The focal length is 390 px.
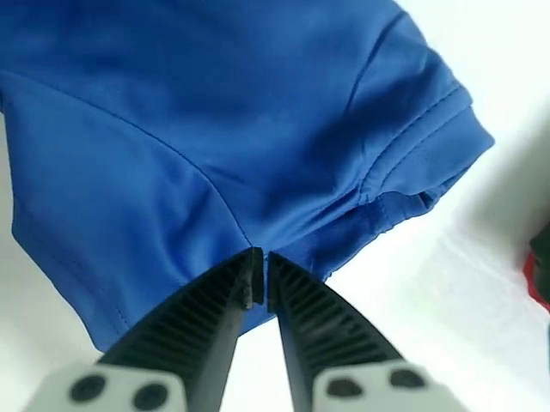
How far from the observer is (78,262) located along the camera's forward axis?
18.7 centimetres

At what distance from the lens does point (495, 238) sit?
194 mm

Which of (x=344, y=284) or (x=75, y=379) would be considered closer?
(x=75, y=379)

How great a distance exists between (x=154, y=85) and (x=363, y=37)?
0.091 meters

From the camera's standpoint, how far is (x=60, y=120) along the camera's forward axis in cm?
16.9

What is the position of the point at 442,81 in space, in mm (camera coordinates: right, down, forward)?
(66, -52, 162)

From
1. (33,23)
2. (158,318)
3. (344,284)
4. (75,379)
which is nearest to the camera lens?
(75,379)

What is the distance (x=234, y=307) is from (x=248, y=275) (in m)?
0.015

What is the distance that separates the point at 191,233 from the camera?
18.4 centimetres

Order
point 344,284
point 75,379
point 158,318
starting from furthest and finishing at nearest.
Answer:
point 344,284 > point 158,318 > point 75,379

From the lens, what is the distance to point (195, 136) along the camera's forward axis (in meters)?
0.172

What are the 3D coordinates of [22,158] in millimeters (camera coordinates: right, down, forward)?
(-116, -21, 173)

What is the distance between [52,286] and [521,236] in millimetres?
236

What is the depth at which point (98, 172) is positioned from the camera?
0.176 meters

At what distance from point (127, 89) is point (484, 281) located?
195mm

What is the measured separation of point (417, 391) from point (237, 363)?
0.518 ft

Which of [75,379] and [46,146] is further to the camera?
[46,146]

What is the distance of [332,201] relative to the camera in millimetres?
175

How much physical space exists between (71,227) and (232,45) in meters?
0.111

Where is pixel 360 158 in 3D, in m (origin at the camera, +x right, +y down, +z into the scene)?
(0.033, -0.021, 0.168)

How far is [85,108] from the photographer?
0.168 metres

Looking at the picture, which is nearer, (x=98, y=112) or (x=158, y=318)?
(x=158, y=318)

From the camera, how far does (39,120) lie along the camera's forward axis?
6.65 inches
